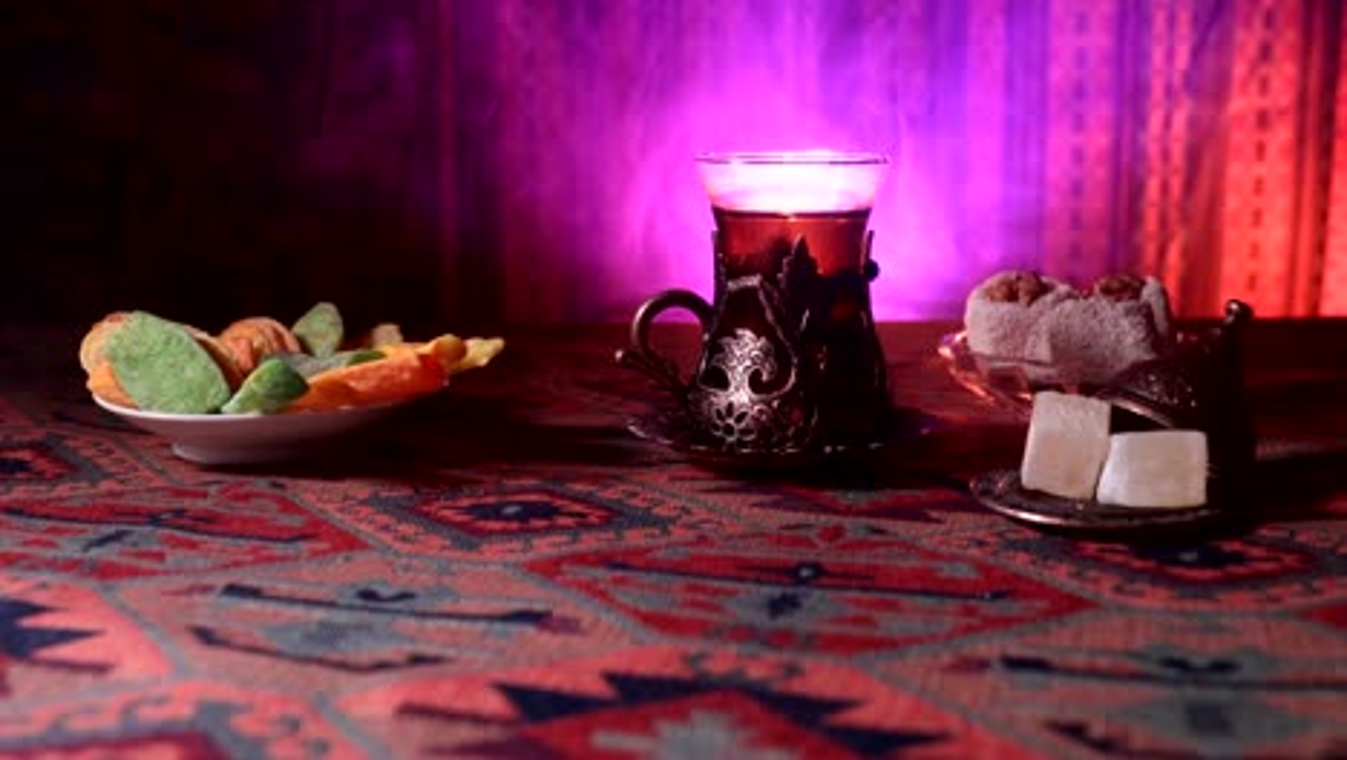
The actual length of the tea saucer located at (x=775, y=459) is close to eleven centimetres.
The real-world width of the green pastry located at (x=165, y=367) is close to three centimetres.
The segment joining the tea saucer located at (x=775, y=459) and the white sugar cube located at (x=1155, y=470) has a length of fourteen centimetres.
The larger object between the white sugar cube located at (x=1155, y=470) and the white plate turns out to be the white plate.
